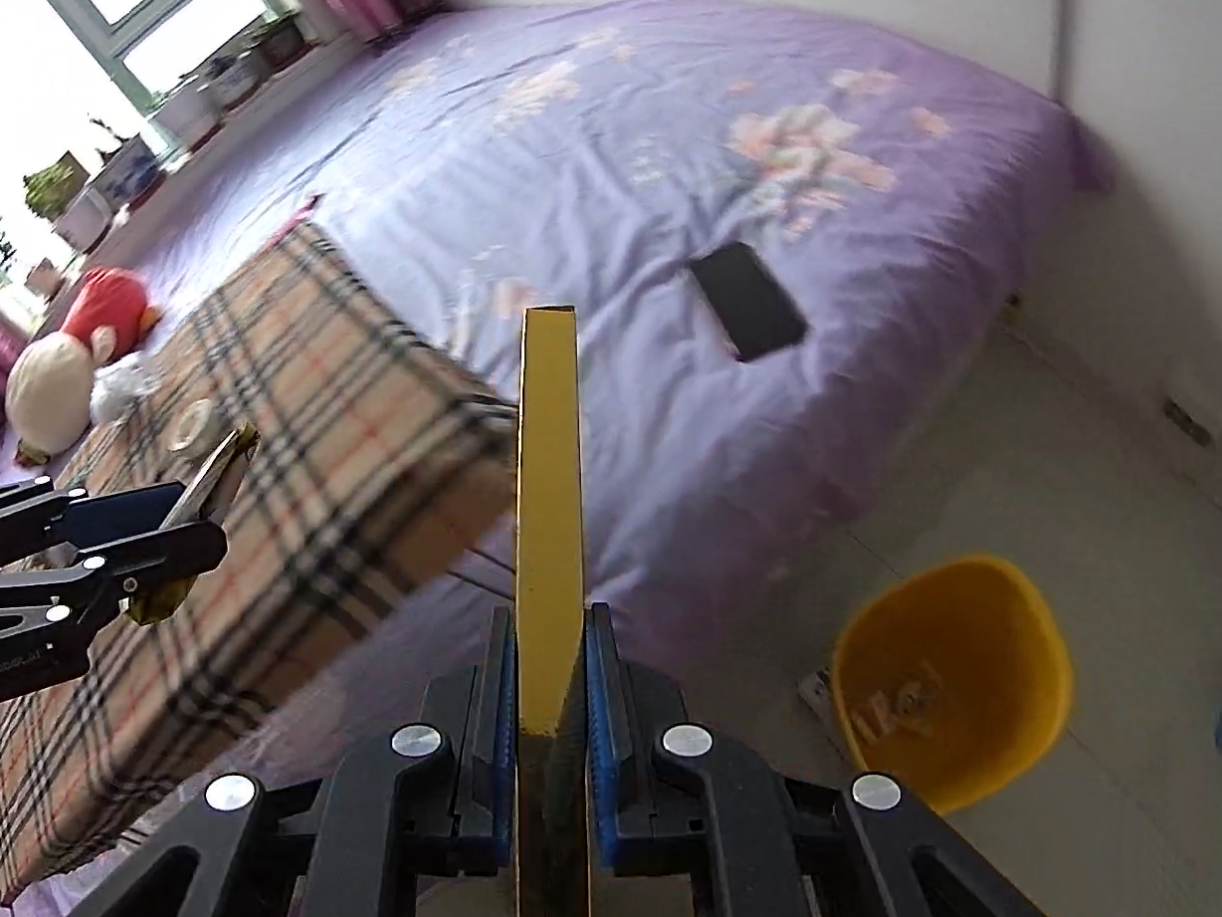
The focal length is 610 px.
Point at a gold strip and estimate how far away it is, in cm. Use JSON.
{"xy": [550, 678], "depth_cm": 10.4}
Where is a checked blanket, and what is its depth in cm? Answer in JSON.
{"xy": [385, 463], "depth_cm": 25.5}
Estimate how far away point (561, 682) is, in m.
0.103
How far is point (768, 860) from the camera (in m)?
0.056
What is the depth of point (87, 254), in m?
1.488
